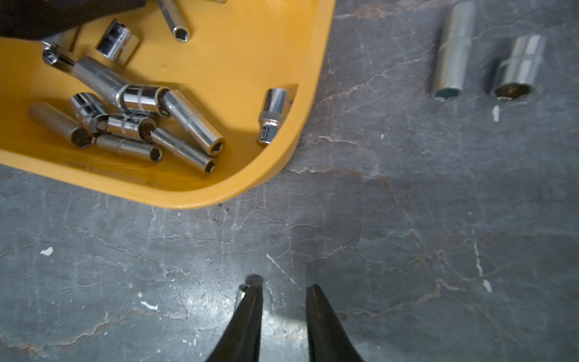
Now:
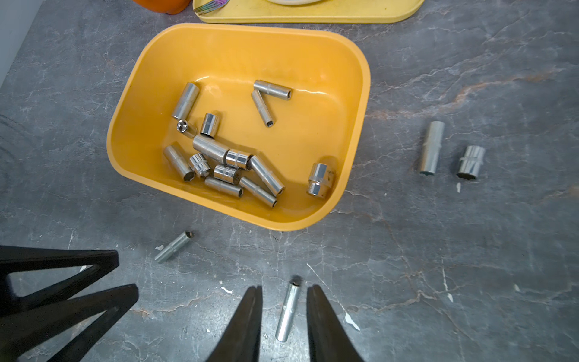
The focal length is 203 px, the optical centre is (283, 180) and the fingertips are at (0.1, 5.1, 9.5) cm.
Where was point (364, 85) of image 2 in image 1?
out of view
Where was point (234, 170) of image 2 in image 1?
[142, 119]
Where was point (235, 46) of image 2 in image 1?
out of view
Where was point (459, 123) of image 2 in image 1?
[495, 10]
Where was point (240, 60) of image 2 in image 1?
out of view
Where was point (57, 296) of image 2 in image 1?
out of view
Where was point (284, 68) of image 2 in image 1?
out of view
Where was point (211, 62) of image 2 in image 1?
out of view
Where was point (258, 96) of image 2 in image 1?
out of view
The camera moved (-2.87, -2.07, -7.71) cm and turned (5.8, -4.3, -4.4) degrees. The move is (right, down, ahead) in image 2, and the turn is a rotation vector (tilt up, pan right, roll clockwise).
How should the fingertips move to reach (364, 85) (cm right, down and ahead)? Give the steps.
In image 1: out of view, so can't triangulate
Estimated depth: about 15.8 cm
Right of the camera: about 6.3 cm
Down from the camera: about -6.9 cm
From the fingertips = (right, down, depth) - fingertips = (6.3, -6.9, 15.8) - (0.1, 5.1, 9.5) = (6.2, -12.0, 6.3) cm
Is that point where the fingertips would close? no
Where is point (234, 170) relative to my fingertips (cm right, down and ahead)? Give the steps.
In image 1: (142, 119)
Lens distortion: small
Without the rotation = (142, 119) rotated by (-5.8, 4.3, 4.4) degrees = (171, 134)
Parallax in x = 171 - 234 = -63 px
Pixels from centre = 171 - 283 = -112 px
Depth = (focal length * move right - pixels from centre * move ahead) / parallax = (203 * (-2.87) - (-112) * (-7.71)) / (-63) = (-582.61 - 863.52) / (-63) = -1446.13 / (-63) = 23.0 cm
Right of the camera = (x - centre x) * depth / focal length = (234 - 283) * 23.0 / 203 = -5.6 cm
Down from the camera = (y - centre y) * depth / focal length = (170 - 180) * 23.0 / 203 = -1.1 cm
From the fingertips = (right, down, depth) - fingertips = (-5.6, -1.1, 23.0) - (0.1, 5.1, 9.5) = (-5.7, -6.2, 13.5) cm
Is that point where the fingertips would close? no
